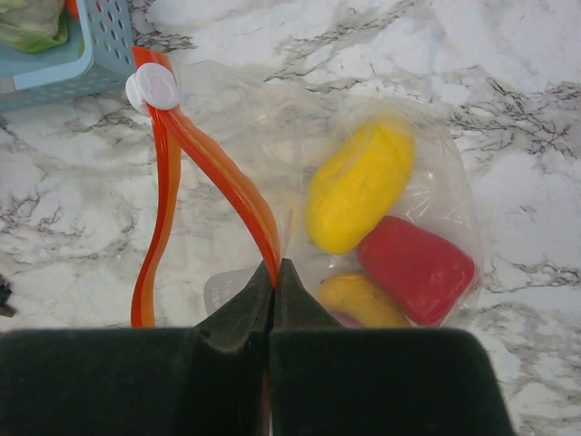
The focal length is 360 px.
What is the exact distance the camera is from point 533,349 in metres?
0.316

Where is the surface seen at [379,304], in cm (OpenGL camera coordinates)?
(6.7, -6.6, -27.6)

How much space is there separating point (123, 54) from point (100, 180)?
0.119m

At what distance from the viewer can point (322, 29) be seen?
12.07 inches

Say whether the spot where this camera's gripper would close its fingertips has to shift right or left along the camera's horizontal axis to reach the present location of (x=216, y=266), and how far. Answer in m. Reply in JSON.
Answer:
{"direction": "left", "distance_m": 0.067}

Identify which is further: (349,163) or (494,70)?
(494,70)

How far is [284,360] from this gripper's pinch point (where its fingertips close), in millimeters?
117

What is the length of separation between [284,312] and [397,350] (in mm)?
60

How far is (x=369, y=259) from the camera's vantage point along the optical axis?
11.19 inches

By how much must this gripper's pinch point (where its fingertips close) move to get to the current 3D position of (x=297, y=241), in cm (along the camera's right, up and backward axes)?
(1.0, 0.1, -17.0)

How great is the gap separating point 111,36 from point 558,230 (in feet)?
1.318

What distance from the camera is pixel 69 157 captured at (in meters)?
0.345

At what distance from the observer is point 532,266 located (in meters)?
0.309

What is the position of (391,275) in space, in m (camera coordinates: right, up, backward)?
(0.075, -0.042, -0.271)

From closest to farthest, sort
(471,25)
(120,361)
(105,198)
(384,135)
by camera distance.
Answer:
(120,361), (384,135), (471,25), (105,198)

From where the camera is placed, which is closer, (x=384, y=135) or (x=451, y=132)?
(x=384, y=135)

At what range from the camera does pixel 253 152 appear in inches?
12.78

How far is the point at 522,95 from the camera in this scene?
0.295 m

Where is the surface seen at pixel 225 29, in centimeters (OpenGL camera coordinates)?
(-6.0, 17.0, -31.6)

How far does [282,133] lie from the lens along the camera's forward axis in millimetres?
320

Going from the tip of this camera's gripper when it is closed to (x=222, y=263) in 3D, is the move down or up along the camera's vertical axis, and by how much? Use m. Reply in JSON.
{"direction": "down", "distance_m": 0.022}

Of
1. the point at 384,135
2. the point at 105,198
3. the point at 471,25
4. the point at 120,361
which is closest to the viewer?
the point at 120,361

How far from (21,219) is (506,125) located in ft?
1.532

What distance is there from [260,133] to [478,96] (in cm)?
18.9

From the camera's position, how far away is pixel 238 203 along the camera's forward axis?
0.389 feet

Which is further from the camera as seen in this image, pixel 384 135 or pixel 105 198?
pixel 105 198

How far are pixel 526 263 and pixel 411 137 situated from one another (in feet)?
0.506
